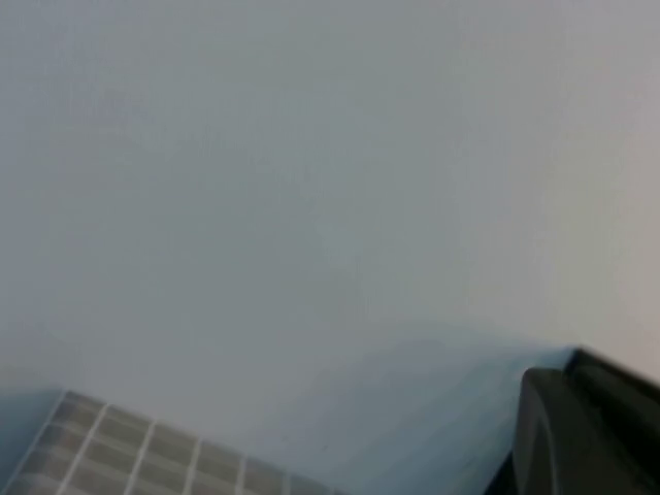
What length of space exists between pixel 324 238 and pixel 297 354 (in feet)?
0.406

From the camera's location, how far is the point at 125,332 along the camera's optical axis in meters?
0.588

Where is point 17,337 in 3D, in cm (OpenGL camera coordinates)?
(-28.7, -7.7, -58.4)

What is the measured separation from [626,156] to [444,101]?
0.176 m

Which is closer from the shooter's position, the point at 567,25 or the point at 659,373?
the point at 567,25

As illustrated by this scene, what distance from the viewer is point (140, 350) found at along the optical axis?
0.596 meters

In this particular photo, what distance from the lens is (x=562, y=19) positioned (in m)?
0.506

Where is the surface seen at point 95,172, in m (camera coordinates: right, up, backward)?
(-0.195, 0.070, -0.529)

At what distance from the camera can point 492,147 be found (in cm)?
54.3

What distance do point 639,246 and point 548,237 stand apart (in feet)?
0.300

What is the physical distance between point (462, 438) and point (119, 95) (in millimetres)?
481

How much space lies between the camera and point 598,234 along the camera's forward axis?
1.932 feet

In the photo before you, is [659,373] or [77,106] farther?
[659,373]

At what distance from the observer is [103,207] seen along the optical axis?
1.775ft

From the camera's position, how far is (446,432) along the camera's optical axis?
667mm

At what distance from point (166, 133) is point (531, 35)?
0.309 m

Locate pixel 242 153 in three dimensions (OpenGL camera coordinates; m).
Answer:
(-0.071, 0.087, -0.529)

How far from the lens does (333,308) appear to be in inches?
23.37

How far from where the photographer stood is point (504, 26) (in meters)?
0.505

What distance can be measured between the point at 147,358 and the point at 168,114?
23.5 centimetres
